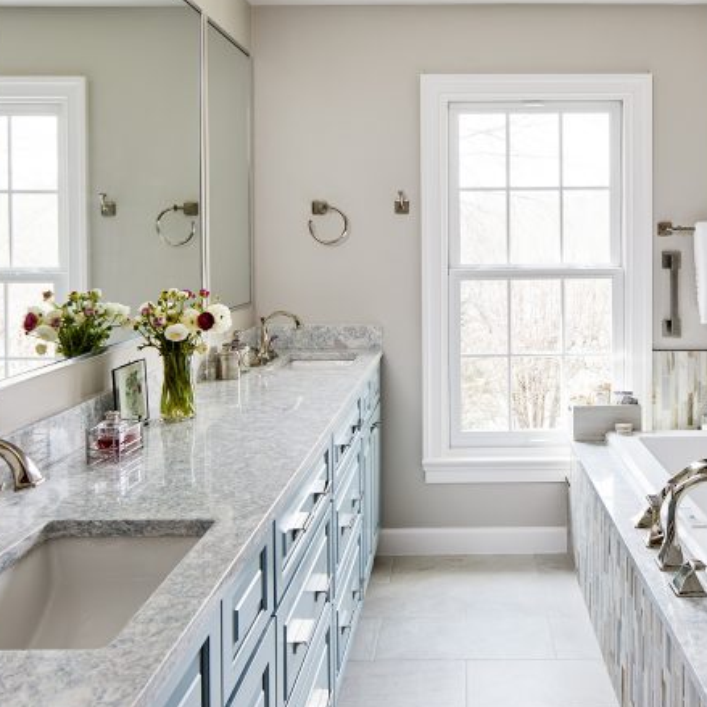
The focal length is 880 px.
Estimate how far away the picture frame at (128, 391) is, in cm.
240.9
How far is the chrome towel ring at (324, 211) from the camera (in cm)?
397.1
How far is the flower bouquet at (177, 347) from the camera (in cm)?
249.6
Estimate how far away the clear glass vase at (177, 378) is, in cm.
249.6
